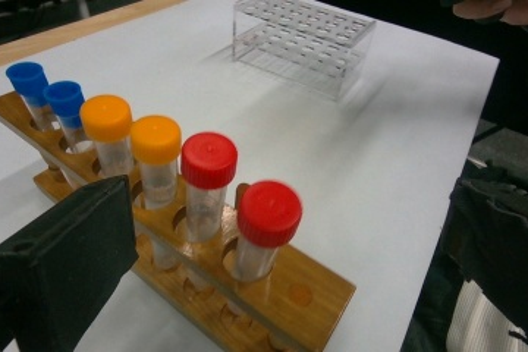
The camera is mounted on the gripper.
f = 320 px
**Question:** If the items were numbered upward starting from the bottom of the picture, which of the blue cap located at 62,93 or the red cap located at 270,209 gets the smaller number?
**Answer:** The red cap

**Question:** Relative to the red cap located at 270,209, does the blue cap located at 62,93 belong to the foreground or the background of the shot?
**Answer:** The background

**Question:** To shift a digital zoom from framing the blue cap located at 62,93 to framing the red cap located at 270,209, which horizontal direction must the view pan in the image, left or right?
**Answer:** Right

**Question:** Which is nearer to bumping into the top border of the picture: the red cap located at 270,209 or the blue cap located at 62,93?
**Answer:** The blue cap

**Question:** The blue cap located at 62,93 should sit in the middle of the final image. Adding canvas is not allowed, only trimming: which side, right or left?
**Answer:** Right

